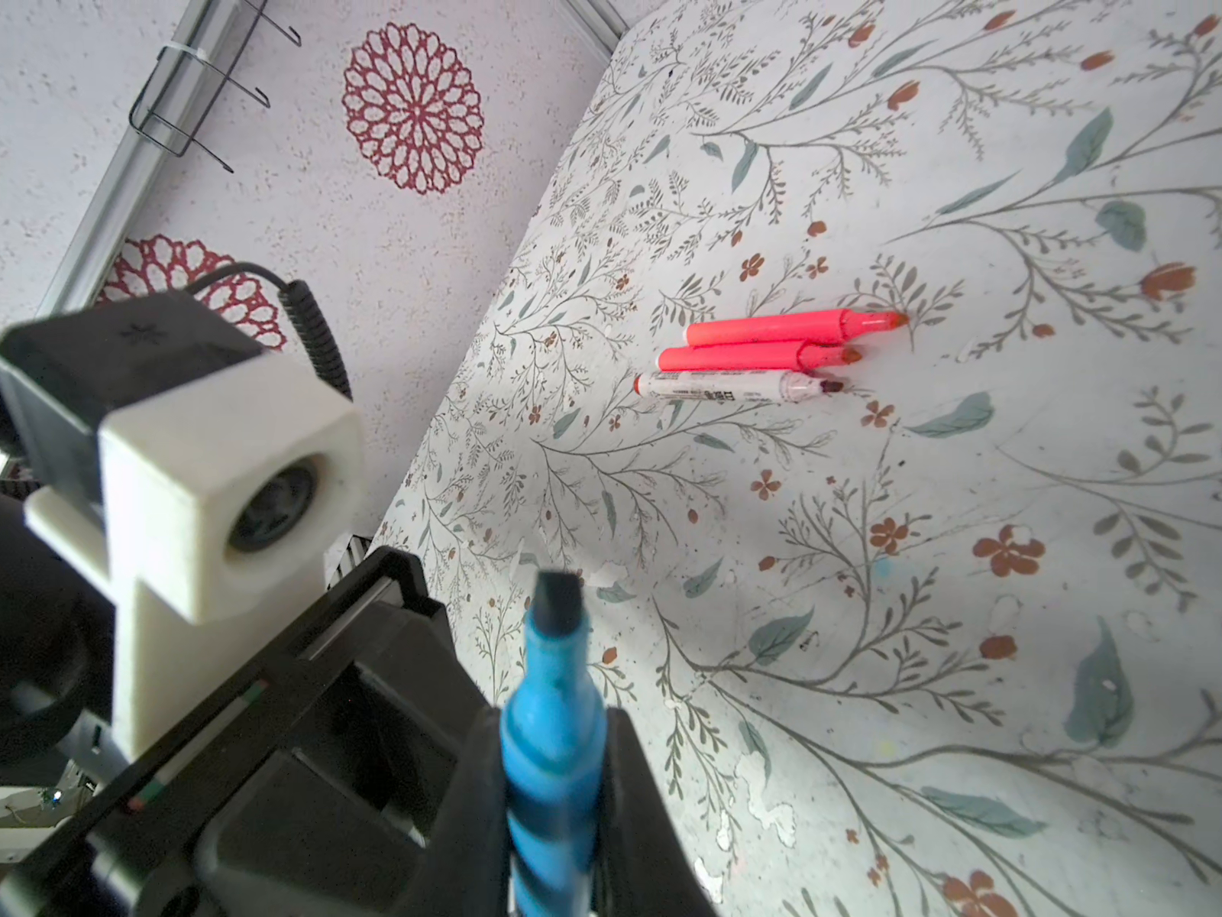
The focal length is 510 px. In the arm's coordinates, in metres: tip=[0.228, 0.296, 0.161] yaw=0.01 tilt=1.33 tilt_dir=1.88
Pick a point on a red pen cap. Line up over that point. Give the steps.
Red pen cap: at (832, 326)
Where the gripper would land: (891, 816)
Gap right in the image: about 0.056 m (as if seen from straight overhead; perspective puts the point's pixel left of the landing spot)
Gap up in the image: about 0.170 m
Image right, in the arm's axes = (cos(yaw), sin(yaw)) = (cos(0.01), sin(0.01)) = (1.000, 0.010)
Image up, in the arm's axes = (-sin(yaw), cos(yaw)) = (-0.010, 1.000)
Move = gap right * image right + gap up * image up = 0.056 * (1.000, 0.010) + 0.170 * (-0.010, 1.000) = (0.054, 0.171) m
Target = tip + move = (0.228, 0.296) + (0.054, 0.171) = (0.282, 0.467) m
Length of the move = sqrt(0.054^2 + 0.171^2) = 0.179 m
Already lined up (within 0.02 m)? 0.179 >= 0.02, so no
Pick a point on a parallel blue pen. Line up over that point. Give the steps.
Parallel blue pen: at (552, 733)
Where the gripper would land: (891, 816)
Gap right in the image: about 0.026 m (as if seen from straight overhead; perspective puts the point's pixel left of the landing spot)
Gap up in the image: about -0.007 m (as if seen from straight overhead; perspective puts the point's pixel above the landing spot)
Image right, in the arm's axes = (cos(yaw), sin(yaw)) = (cos(0.01), sin(0.01)) = (1.000, 0.010)
Image up, in the arm's axes = (-sin(yaw), cos(yaw)) = (-0.010, 1.000)
Move = gap right * image right + gap up * image up = 0.026 * (1.000, 0.010) + (-0.007) * (-0.010, 1.000) = (0.026, -0.007) m
Target = tip + move = (0.228, 0.296) + (0.026, -0.007) = (0.254, 0.289) m
Length of the move = sqrt(0.026^2 + (-0.007)^2) = 0.027 m
Already lined up (within 0.02 m)? 0.027 >= 0.02, so no
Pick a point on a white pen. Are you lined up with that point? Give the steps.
White pen: at (781, 387)
Where the gripper would land: (891, 816)
Gap right in the image: about 0.026 m (as if seen from straight overhead; perspective puts the point's pixel left of the landing spot)
Gap up in the image: about 0.156 m
Image right, in the arm's axes = (cos(yaw), sin(yaw)) = (cos(0.01), sin(0.01)) = (1.000, 0.010)
Image up, in the arm's axes = (-sin(yaw), cos(yaw)) = (-0.010, 1.000)
Move = gap right * image right + gap up * image up = 0.026 * (1.000, 0.010) + 0.156 * (-0.010, 1.000) = (0.024, 0.156) m
Target = tip + move = (0.228, 0.296) + (0.024, 0.156) = (0.252, 0.452) m
Length of the move = sqrt(0.024^2 + 0.156^2) = 0.158 m
Lined up (within 0.02 m)? 0.158 >= 0.02, so no
